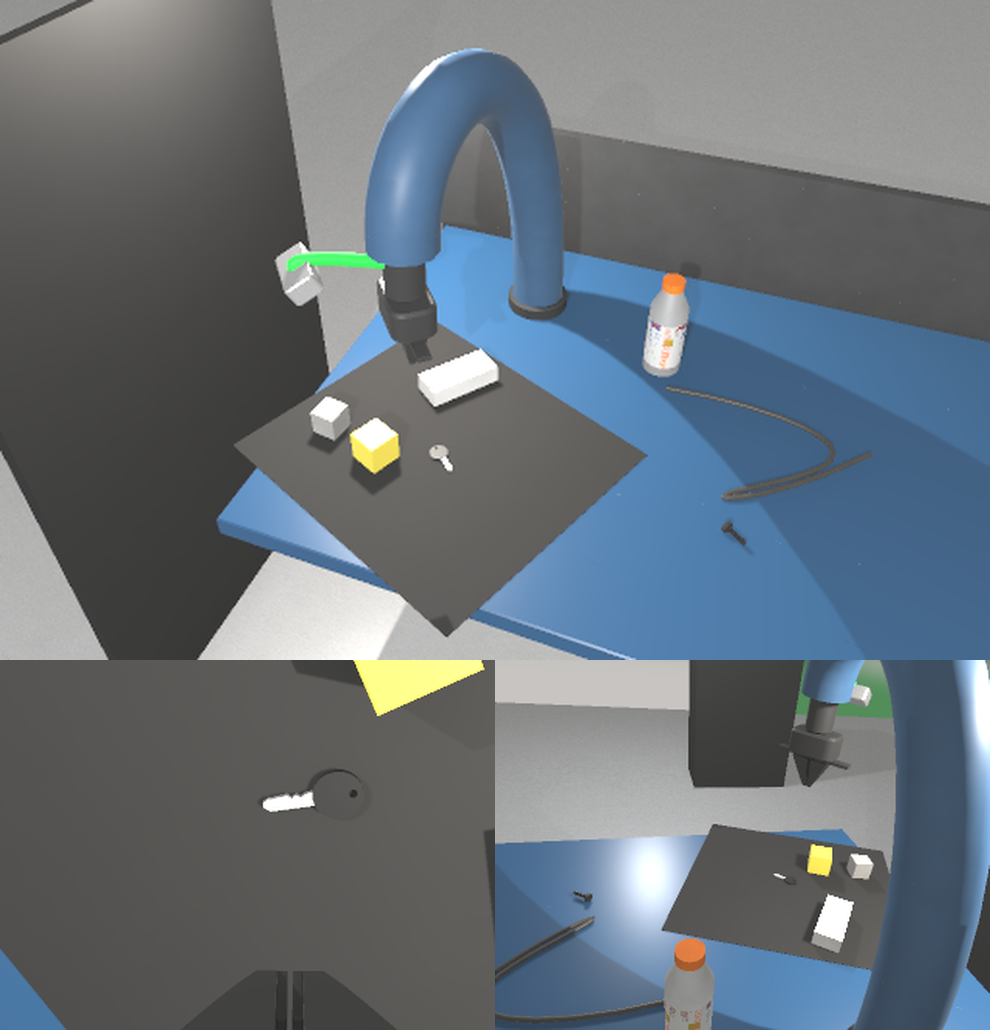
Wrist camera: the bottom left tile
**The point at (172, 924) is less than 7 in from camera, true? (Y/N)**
N

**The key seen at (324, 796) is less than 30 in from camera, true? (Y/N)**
Y

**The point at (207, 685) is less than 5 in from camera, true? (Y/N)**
N

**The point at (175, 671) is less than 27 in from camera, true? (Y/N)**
Y

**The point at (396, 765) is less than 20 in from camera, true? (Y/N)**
Y

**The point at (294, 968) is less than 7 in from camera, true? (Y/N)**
N

